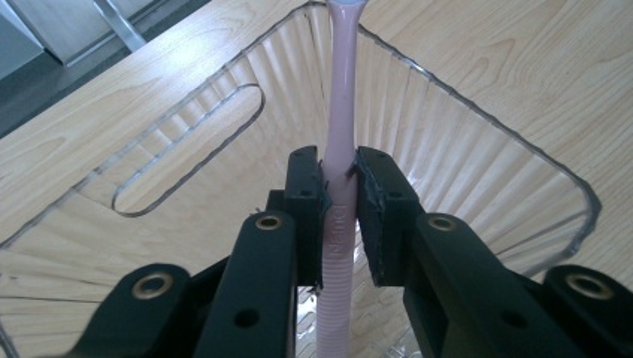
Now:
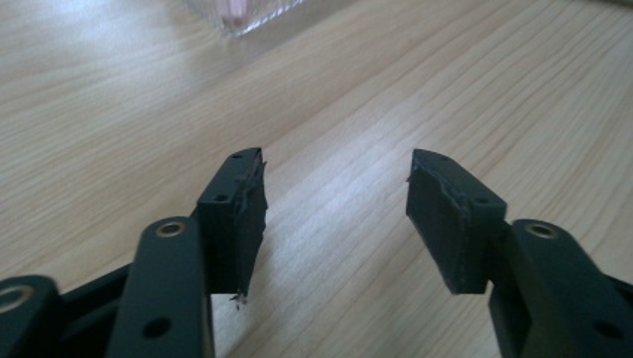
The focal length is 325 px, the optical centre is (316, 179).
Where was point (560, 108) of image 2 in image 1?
out of view
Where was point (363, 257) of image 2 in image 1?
out of view
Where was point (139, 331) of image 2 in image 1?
on the gripper
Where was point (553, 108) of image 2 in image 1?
out of view
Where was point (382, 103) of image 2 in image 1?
out of view
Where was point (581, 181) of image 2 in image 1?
out of view
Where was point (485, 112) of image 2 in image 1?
out of view
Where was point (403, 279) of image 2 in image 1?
out of view
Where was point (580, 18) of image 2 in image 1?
out of view
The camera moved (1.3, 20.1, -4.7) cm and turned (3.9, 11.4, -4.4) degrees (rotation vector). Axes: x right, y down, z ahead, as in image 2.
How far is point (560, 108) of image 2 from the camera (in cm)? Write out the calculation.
Match in image 1: out of view, so can't triangulate
Depth by eye: about 17.1 cm
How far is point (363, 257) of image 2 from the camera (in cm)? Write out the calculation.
Match in image 1: out of view, so can't triangulate
Depth by eye: about 12.5 cm
